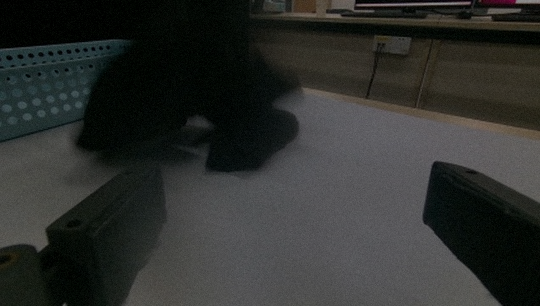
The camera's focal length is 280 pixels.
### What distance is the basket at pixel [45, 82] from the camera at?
35 cm

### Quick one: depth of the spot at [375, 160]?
30 cm

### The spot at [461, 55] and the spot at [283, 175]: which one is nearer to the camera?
The spot at [283, 175]

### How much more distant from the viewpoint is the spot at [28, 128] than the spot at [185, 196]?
10 cm

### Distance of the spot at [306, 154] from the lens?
31 cm

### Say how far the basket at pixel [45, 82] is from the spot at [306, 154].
34 cm

